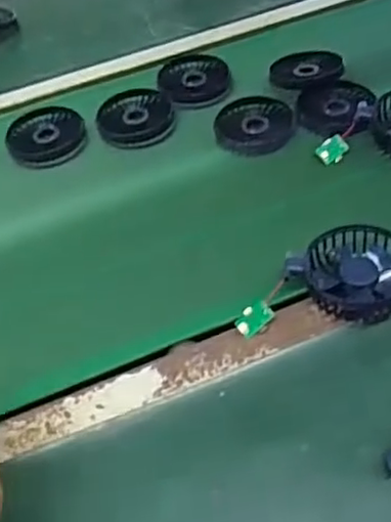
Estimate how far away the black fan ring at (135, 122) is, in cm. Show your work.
Endpoints: (96, 118), (176, 118)
True size ≈ 9.0 cm
Apparent size = 176 − 96 = 80 px
Focal length ≈ 670 px
Depth = focal length × true size ÷ apparent size = 670 × 9.0 ÷ 80 = 75.4 cm
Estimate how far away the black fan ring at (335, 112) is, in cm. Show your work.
Endpoints: (296, 100), (375, 100)
True size ≈ 8.6 cm
Apparent size = 375 − 296 = 79 px
Depth = focal length × true size ÷ apparent size = 670 × 8.6 ÷ 79 = 72.9 cm
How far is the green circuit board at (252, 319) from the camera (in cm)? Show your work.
Endpoints: (268, 305), (240, 333)
True size ≈ 3.3 cm
Apparent size = √((268 − 240)² + (333 − 305)²) = 40 px
Depth = focal length × true size ÷ apparent size = 670 × 3.3 ÷ 40 = 55.3 cm
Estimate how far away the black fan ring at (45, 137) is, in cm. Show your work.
Endpoints: (5, 137), (87, 137)
True size ≈ 9.2 cm
Apparent size = 87 − 5 = 82 px
Depth = focal length × true size ÷ apparent size = 670 × 9.2 ÷ 82 = 75.2 cm
